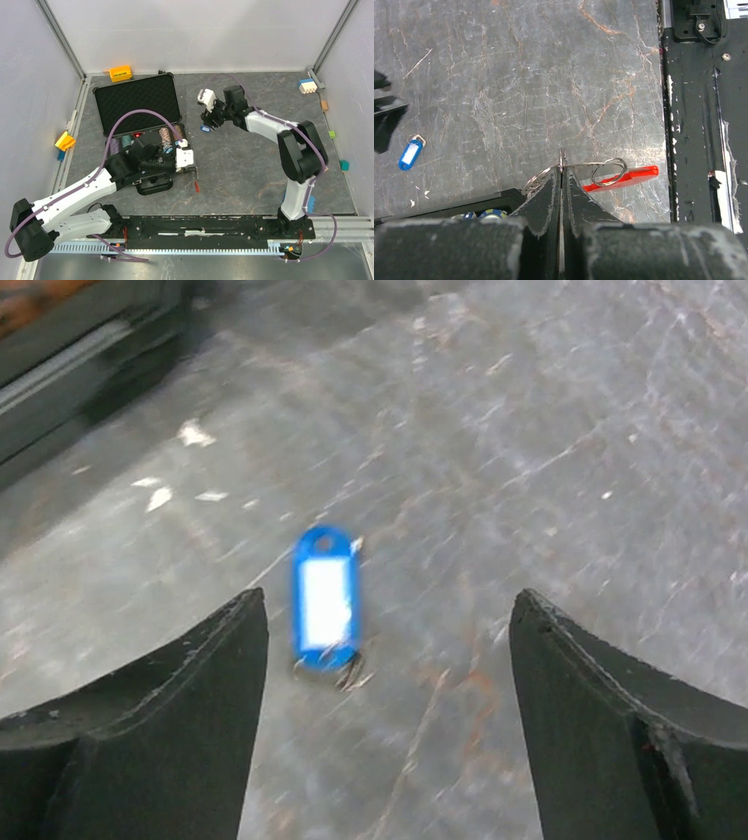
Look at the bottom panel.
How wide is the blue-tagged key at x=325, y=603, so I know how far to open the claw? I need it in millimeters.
Around 24 mm.
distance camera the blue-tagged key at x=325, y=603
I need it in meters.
Around 0.216 m.
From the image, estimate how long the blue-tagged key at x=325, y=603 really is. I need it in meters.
Around 0.051 m.
